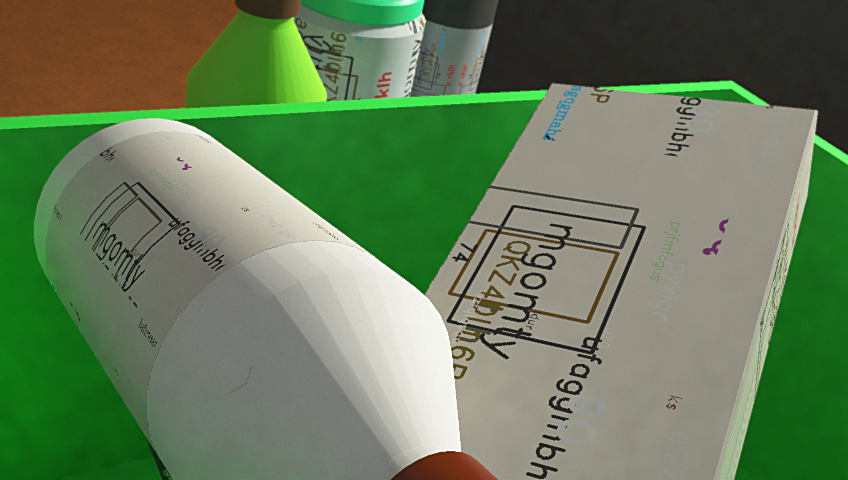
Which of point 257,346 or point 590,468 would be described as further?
point 590,468

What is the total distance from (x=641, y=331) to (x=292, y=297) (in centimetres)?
11.3

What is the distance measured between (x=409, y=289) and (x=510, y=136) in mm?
211

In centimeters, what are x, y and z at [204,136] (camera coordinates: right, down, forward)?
(-6.8, -3.2, 29.3)

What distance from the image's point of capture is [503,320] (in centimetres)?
27.6

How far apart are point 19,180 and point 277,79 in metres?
0.155

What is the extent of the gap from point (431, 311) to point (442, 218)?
8.11 inches

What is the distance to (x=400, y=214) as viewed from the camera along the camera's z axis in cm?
40.6

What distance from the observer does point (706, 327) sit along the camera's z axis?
10.29 inches

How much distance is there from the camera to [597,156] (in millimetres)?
326

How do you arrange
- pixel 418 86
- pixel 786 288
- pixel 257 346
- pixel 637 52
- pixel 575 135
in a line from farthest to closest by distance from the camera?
pixel 637 52 → pixel 418 86 → pixel 786 288 → pixel 575 135 → pixel 257 346

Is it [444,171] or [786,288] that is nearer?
[444,171]

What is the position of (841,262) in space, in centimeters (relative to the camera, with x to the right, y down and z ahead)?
(18.6, 1.0, 42.4)

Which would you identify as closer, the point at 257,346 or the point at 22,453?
the point at 257,346

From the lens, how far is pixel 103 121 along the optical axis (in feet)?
1.040

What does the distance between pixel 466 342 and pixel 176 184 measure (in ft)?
0.301

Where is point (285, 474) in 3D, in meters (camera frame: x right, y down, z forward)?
(-0.027, 0.045, 0.183)

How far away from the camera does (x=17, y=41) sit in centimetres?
211.8

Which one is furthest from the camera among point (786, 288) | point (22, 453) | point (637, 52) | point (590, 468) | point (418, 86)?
point (637, 52)

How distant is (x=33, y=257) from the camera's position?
1.089ft

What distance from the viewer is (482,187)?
1.380ft

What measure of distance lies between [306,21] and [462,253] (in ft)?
0.940

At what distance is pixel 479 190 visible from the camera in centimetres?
42.1
